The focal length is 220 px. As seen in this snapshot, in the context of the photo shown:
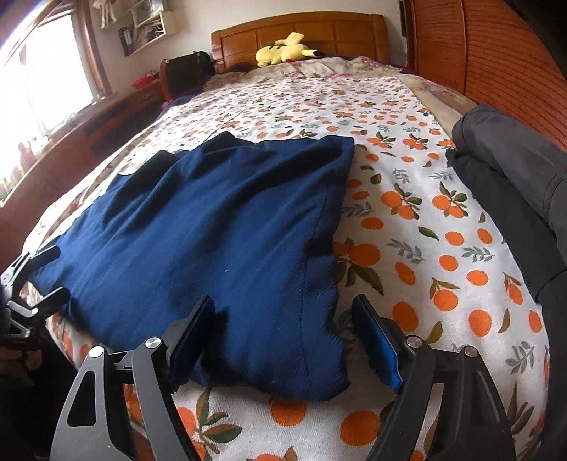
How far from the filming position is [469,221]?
0.170m

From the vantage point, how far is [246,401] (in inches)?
4.11

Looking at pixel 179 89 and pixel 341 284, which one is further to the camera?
pixel 179 89

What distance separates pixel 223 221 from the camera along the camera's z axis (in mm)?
178

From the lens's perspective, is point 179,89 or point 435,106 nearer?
point 435,106

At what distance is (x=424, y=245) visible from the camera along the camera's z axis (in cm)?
16.8

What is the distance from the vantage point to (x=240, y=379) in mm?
94

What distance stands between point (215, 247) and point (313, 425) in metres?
0.140

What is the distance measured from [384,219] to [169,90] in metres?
1.511

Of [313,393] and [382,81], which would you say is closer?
[313,393]

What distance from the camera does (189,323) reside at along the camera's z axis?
88 millimetres

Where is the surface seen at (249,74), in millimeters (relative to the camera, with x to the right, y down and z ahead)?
(-245, -1216, 1231)

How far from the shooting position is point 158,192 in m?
0.241

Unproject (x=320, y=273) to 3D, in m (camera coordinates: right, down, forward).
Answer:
(0.021, 0.018, 0.120)

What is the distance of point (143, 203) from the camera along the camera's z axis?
0.228 m

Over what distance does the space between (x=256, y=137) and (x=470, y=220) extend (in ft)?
1.270
